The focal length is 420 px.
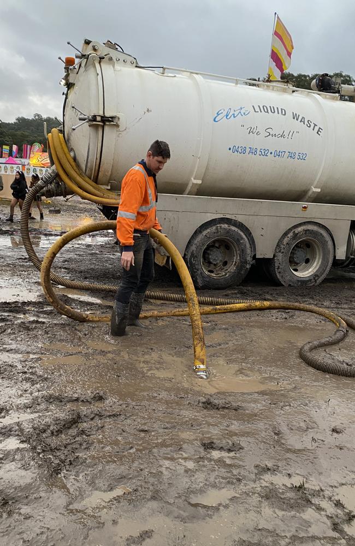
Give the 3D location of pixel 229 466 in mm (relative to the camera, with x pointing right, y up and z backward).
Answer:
(303, -1125, -2467)

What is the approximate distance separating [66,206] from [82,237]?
10520 millimetres

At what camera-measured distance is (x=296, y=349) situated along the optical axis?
446cm

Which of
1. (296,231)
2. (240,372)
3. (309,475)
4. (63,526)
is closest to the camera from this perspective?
(63,526)

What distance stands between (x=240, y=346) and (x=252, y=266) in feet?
12.8

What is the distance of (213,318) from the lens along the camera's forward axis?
5312 mm

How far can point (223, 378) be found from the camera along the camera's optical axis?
364 cm

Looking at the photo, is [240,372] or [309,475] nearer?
[309,475]

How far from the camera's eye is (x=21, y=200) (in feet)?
43.1

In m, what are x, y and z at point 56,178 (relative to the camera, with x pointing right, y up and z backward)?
(-1.74, 1.35, -6.10)

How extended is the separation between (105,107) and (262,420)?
4.37 m

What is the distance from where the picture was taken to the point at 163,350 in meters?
4.17

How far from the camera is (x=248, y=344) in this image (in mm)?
4480

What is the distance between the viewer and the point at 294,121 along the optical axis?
6520mm

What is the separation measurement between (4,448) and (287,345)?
3031mm

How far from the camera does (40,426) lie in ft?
8.79

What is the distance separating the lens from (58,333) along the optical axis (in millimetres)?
4328

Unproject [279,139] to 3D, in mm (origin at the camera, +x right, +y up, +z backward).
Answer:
(1548, 2019, -6418)

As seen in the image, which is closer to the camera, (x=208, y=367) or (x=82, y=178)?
(x=208, y=367)

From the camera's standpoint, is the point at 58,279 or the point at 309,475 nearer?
the point at 309,475

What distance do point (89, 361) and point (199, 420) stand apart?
126 cm

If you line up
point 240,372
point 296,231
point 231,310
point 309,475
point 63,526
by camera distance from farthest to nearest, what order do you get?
point 296,231 > point 231,310 > point 240,372 > point 309,475 > point 63,526

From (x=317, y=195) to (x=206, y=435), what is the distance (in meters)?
5.37
